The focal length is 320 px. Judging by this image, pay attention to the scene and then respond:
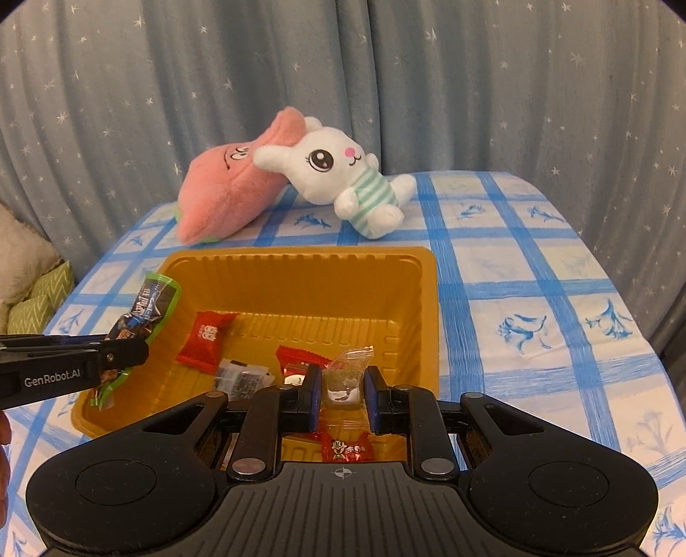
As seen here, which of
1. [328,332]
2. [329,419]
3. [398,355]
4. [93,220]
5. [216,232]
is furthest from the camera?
[93,220]

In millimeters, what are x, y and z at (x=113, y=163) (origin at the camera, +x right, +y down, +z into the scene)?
(-586, -305, 635)

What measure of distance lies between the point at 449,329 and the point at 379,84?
0.472 m

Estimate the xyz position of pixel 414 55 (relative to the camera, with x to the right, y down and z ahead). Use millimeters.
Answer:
(124, -393, 456)

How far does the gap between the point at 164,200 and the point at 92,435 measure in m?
0.666

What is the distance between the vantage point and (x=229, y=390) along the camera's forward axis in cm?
23.2

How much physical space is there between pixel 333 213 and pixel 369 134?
0.672 feet

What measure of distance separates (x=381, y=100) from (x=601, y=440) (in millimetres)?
605

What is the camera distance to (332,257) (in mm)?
274

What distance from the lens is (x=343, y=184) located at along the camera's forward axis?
0.364 metres

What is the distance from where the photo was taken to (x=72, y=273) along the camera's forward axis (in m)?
0.728

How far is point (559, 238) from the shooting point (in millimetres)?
366

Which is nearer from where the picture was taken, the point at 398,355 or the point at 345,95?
the point at 398,355

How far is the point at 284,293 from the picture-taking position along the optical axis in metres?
0.305

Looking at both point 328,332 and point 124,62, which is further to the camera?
point 124,62

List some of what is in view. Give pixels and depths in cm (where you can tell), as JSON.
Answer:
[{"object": "small clear-wrapped sweet", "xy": [344, 377]}, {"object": "ribbed orange plastic tray", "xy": [301, 268], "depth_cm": 28.6}]

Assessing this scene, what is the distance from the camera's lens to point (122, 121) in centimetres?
56.0

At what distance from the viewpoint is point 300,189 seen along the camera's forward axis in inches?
14.12
